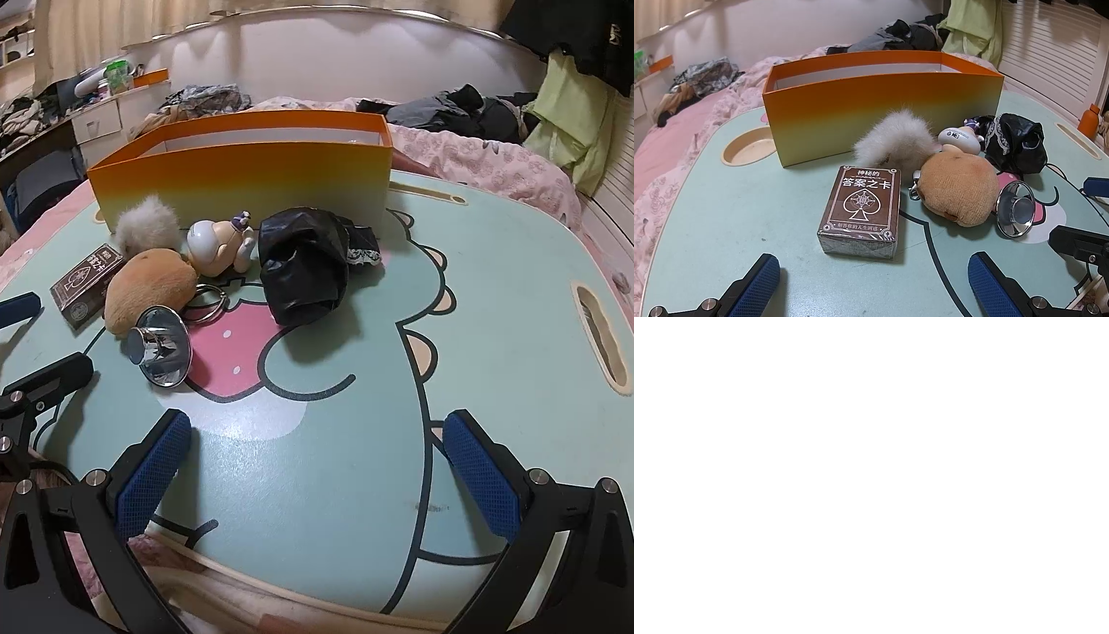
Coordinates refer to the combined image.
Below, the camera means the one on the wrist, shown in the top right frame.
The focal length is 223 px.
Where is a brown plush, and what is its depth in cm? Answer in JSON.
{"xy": [959, 191], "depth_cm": 11.4}
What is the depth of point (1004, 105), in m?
0.30
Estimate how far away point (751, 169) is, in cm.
17.6
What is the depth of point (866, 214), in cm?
11.2
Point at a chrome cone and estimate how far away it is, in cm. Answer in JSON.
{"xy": [1017, 213], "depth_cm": 11.6}
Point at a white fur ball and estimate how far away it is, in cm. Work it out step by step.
Position in the image: (895, 138)
Endpoints: (877, 167), (922, 119)
Apparent span = √((922 − 877)² + (167 − 119)²) = 66 px
Actual span ≈ 4.3 cm
Distance = focal length × actual span ÷ apparent span = 223 × 4.3 ÷ 66 = 14.5 cm
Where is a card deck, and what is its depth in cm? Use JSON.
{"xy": [861, 211], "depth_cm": 11.3}
